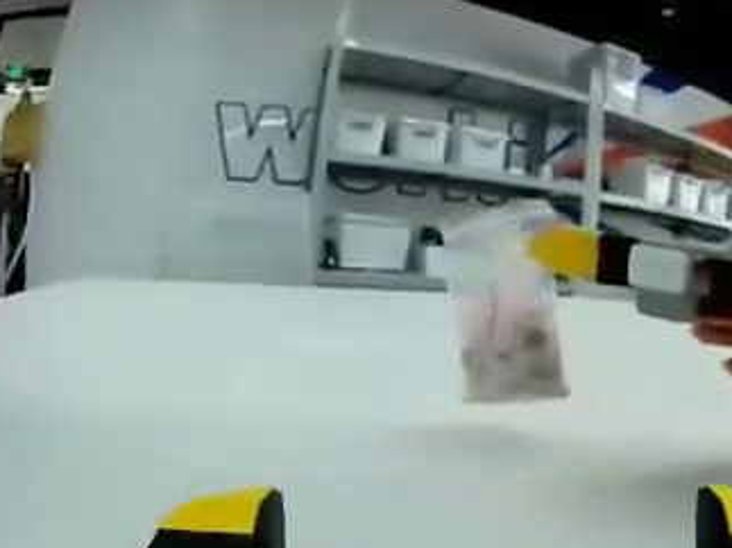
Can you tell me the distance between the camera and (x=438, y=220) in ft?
10.06

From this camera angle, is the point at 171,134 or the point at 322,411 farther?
the point at 171,134

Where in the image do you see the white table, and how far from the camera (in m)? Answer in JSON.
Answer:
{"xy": [96, 422], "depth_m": 0.259}

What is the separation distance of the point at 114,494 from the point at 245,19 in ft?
9.86

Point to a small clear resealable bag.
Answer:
(511, 327)

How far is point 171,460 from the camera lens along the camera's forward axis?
22.8 cm

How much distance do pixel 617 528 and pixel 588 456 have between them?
85mm

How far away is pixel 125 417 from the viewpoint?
27.6 centimetres

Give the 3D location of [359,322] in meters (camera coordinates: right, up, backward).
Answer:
(-0.011, -0.072, -0.715)

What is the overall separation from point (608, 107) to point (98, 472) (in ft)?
10.65

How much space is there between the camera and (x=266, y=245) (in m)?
1.72

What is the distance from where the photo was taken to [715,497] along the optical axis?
3.29 inches

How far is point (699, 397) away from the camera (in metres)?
0.36

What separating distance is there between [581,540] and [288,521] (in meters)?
0.12

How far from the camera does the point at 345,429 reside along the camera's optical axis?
0.30 m

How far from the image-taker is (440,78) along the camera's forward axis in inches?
102.57

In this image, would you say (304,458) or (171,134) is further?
(171,134)

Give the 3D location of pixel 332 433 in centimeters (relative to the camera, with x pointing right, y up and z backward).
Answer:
(-2.4, -9.8, -28.8)

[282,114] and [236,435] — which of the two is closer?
[236,435]
